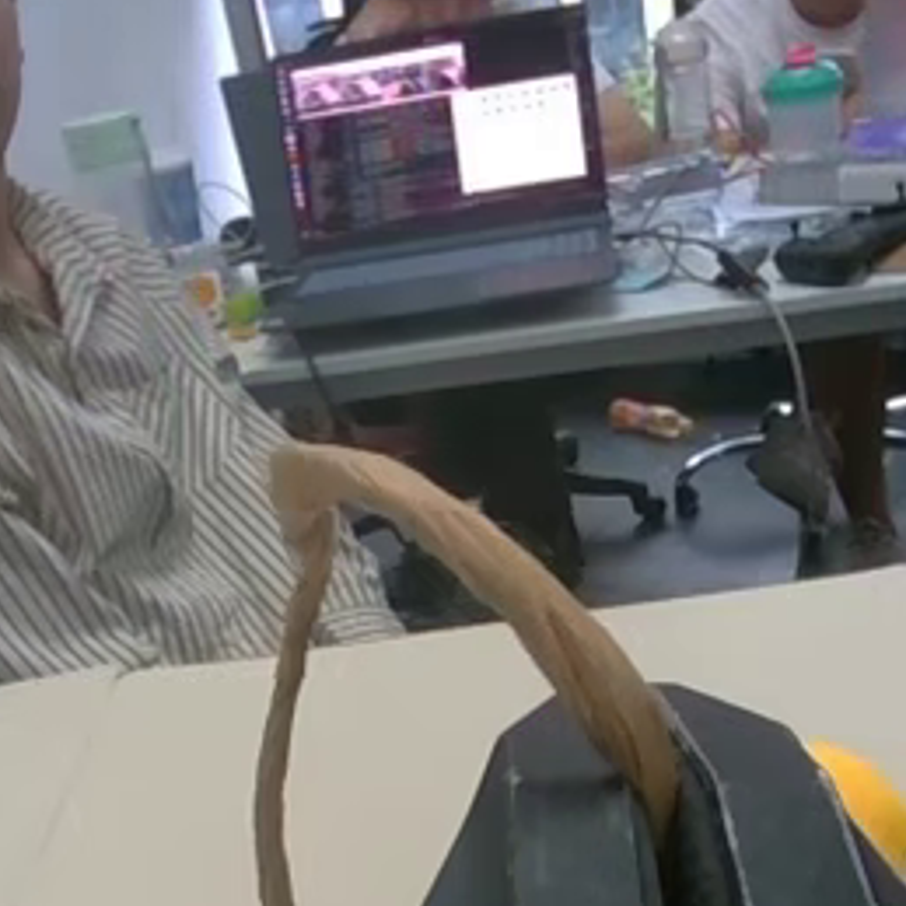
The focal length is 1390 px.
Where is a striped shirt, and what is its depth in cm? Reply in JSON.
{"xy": [19, 491], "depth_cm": 95.8}
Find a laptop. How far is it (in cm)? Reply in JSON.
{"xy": [421, 166], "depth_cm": 139.4}
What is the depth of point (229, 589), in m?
1.065
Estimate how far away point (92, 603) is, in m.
0.962
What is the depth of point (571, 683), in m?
0.082
